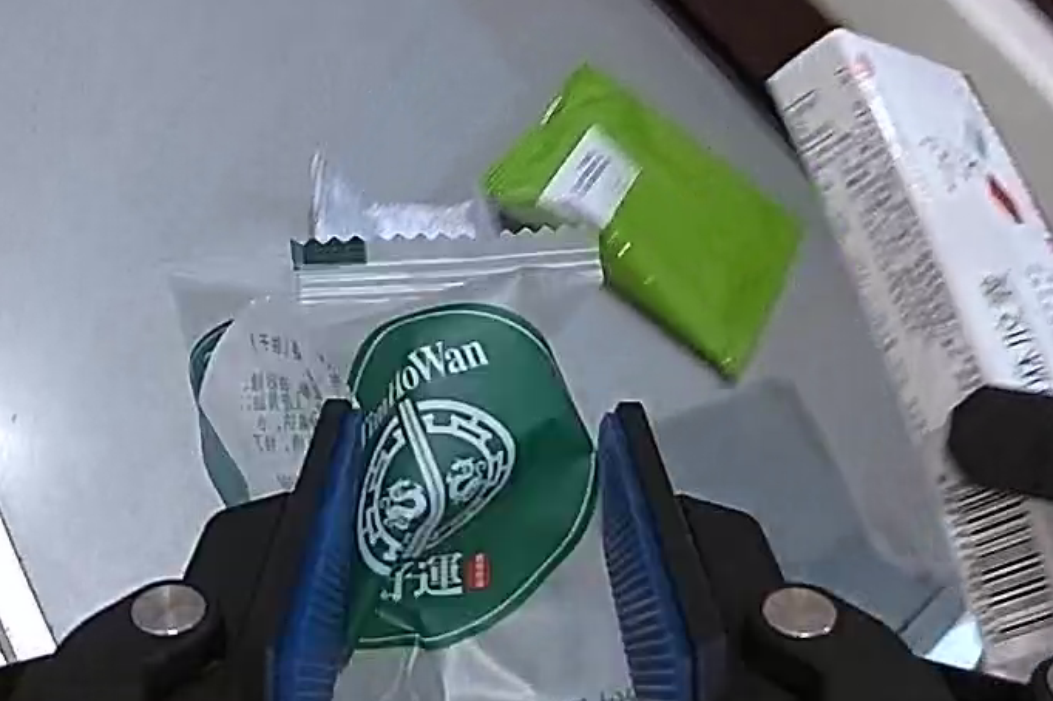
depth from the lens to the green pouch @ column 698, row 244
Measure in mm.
338 mm
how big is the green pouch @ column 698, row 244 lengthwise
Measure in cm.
11.2 cm
